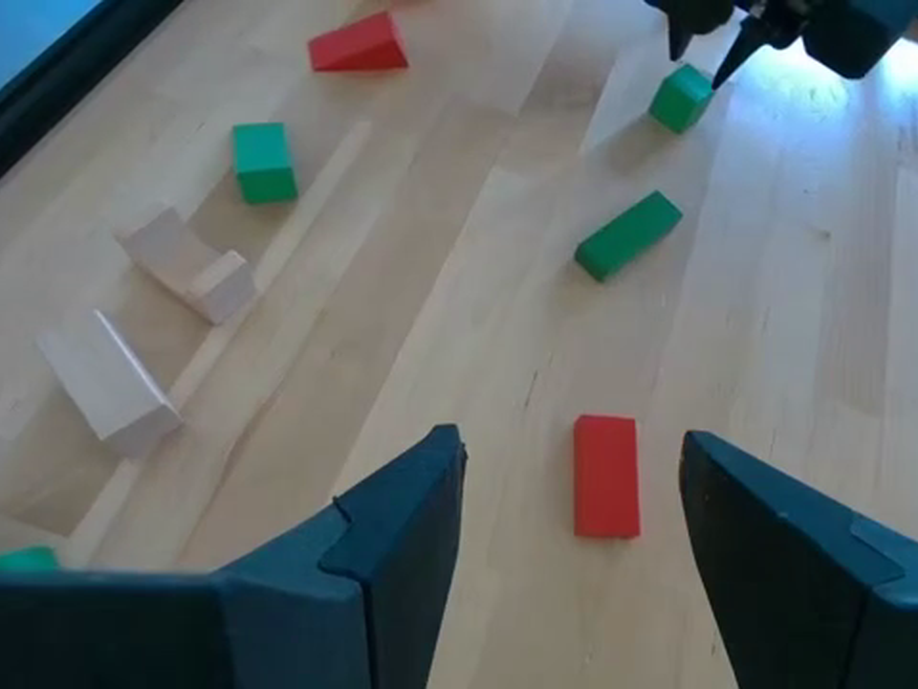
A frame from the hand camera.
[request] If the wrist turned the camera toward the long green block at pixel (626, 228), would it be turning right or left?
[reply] Right.
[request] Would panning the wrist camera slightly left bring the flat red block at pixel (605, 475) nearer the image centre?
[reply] No.
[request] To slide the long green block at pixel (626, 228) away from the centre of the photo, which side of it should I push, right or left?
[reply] Left.
